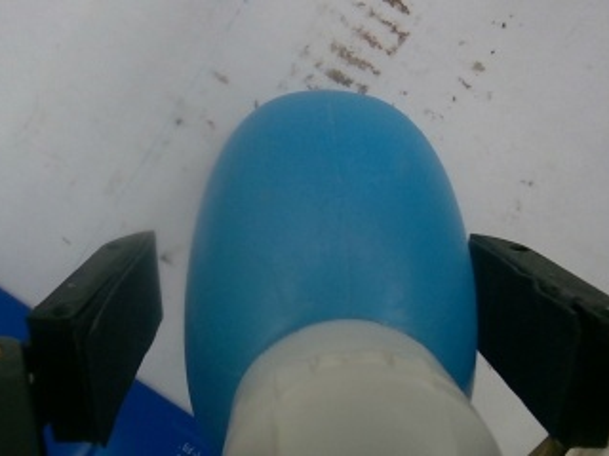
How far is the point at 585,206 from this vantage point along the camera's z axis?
0.788ft

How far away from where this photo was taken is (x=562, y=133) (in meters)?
0.23

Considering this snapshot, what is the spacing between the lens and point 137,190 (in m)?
0.22

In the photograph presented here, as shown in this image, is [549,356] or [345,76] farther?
[345,76]

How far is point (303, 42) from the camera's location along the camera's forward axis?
0.21 meters

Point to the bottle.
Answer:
(332, 217)

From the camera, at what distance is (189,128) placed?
0.709 ft

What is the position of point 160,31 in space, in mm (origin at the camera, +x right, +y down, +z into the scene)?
(-74, -101, 205)

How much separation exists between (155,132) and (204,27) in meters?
0.06

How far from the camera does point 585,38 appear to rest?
0.22 meters

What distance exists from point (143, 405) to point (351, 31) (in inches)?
9.22

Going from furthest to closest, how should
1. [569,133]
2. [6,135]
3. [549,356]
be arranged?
[569,133] > [6,135] > [549,356]

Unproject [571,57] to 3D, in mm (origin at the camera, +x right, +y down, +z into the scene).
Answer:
(136, -87, 222)

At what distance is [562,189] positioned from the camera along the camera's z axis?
0.24m

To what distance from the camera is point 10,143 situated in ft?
0.69

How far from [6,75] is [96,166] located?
6.5cm

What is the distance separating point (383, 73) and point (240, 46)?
75 mm

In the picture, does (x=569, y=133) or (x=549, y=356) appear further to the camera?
(x=569, y=133)
